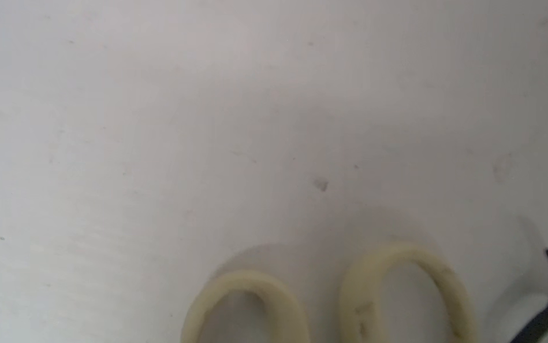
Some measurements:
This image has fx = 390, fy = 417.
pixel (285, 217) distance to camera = 4.5 in.
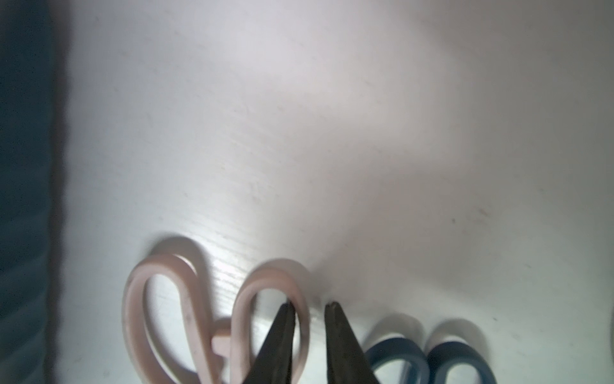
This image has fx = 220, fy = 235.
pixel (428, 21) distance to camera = 2.9 in.
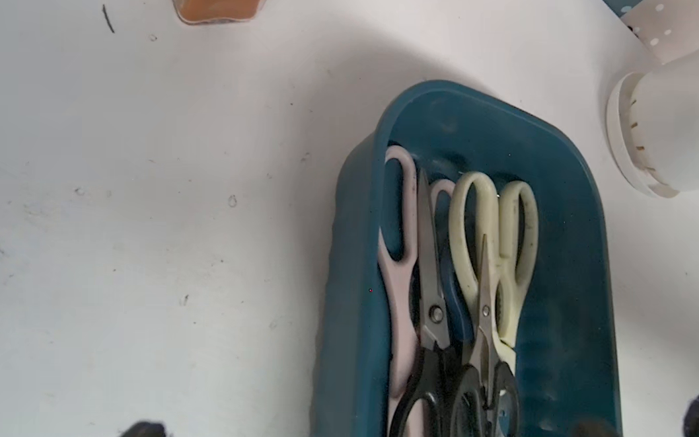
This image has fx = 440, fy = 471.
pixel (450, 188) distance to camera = 11.2 in.
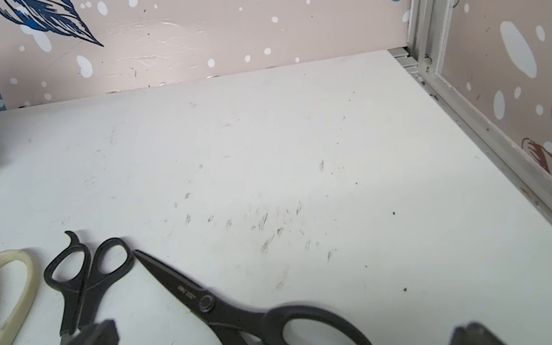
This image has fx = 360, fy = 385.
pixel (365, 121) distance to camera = 14.0 in.
